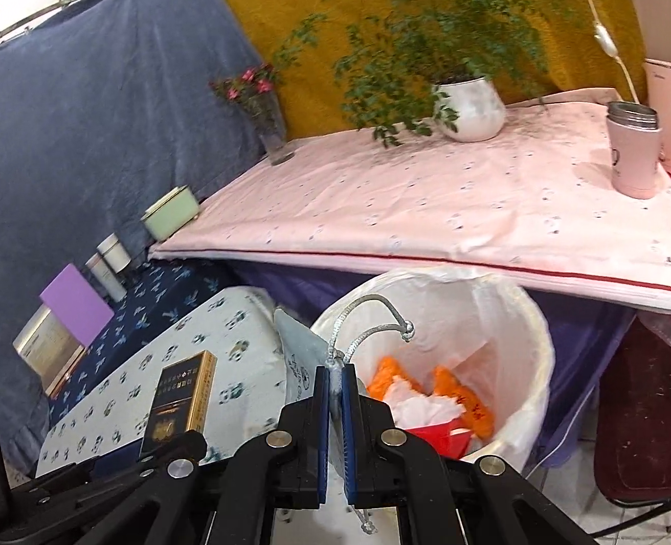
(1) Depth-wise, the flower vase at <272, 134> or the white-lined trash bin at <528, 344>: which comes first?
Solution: The white-lined trash bin, I think.
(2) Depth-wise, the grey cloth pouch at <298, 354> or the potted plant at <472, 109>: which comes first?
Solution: The grey cloth pouch, I think.
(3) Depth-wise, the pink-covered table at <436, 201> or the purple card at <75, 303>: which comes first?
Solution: The pink-covered table, I think.
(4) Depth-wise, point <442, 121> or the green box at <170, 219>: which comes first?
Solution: Point <442, 121>, I think.
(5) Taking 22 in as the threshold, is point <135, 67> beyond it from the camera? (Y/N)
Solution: Y.
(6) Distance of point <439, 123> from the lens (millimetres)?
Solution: Maybe 600 mm.
